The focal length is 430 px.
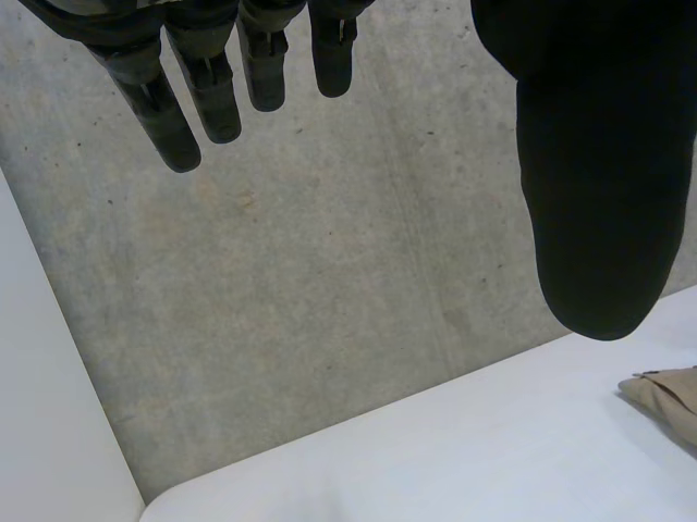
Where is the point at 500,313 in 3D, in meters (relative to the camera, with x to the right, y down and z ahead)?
(0.273, 0.089, 0.774)

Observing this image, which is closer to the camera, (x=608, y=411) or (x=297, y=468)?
(x=608, y=411)

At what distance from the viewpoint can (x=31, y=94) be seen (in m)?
0.620

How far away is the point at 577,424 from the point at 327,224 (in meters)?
0.457

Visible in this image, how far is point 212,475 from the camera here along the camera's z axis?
697 mm

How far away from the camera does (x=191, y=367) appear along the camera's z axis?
0.694 m

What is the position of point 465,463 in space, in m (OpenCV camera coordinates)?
(0.147, 0.253, 0.538)

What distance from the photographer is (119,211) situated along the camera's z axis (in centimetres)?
65.4

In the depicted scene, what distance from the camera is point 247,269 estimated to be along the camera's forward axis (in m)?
0.693

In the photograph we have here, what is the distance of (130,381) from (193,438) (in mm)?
140

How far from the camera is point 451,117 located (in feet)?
2.369

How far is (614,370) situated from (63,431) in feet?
2.566

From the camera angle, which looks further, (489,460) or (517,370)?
(517,370)

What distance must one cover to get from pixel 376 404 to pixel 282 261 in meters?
0.300

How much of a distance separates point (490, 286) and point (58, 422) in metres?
0.689

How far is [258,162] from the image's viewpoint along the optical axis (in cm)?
67.9

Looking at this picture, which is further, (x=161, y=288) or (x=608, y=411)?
(x=161, y=288)

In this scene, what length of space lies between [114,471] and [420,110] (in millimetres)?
745

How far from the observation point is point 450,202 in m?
0.737

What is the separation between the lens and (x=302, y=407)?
0.730 m

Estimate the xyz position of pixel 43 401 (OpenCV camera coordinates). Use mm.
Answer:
(-391, 175, 540)
